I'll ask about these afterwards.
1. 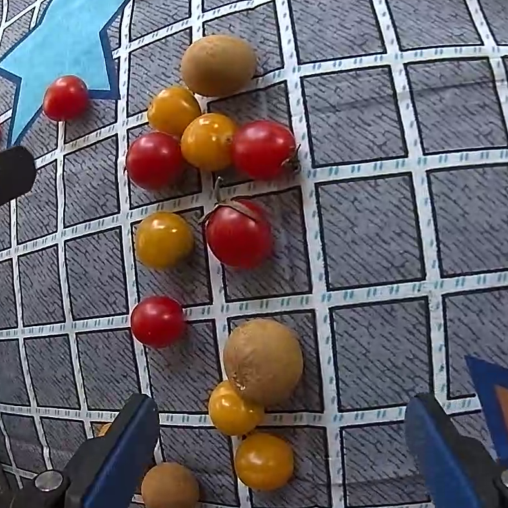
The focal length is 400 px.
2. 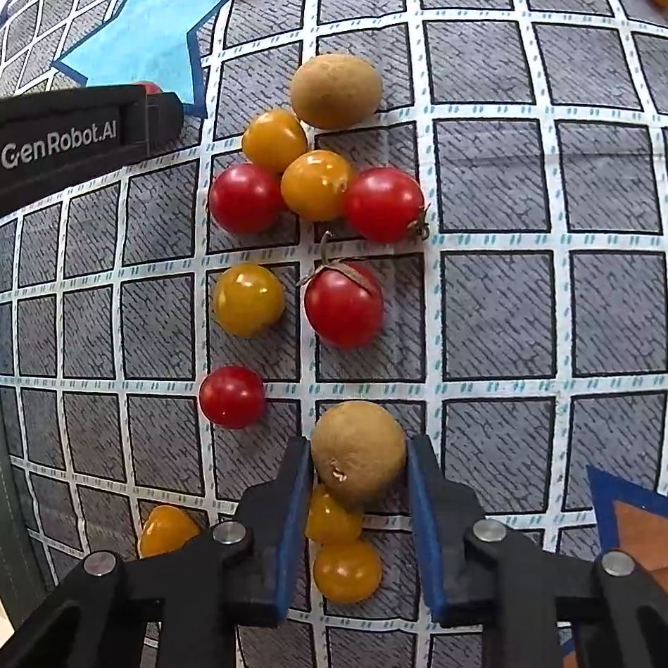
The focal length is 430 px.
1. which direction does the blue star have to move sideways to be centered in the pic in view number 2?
right
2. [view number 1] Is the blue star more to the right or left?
left
